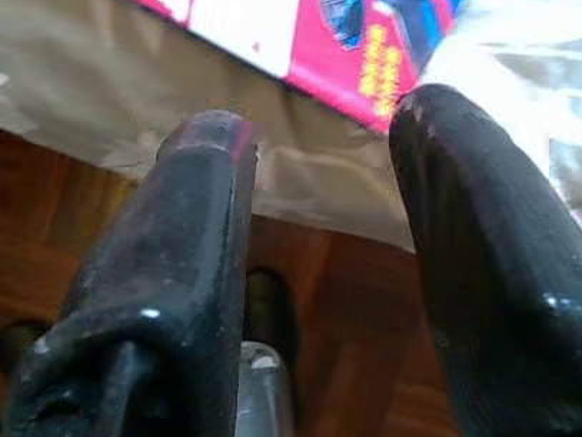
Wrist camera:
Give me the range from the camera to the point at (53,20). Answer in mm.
It's roughly 257 mm from the lens.
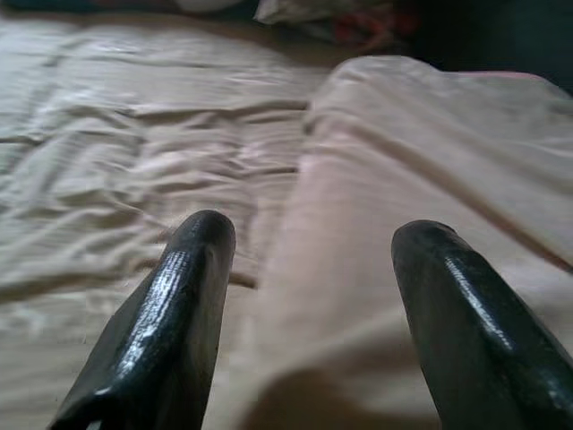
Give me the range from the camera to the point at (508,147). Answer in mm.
It's roughly 397 mm from the lens.
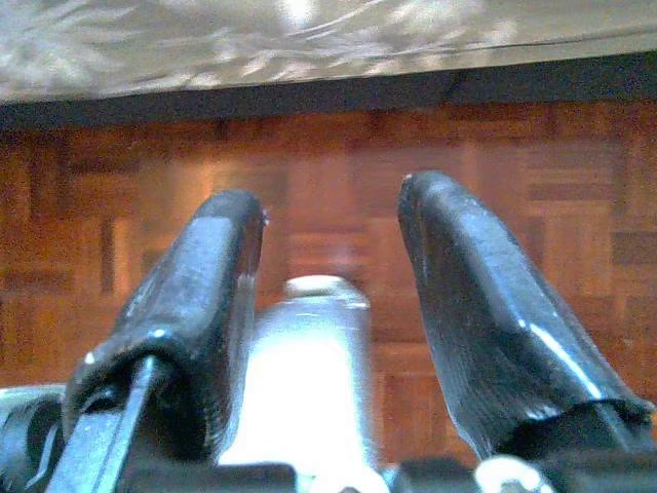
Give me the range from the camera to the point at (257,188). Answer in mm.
It's roughly 701 mm from the lens.
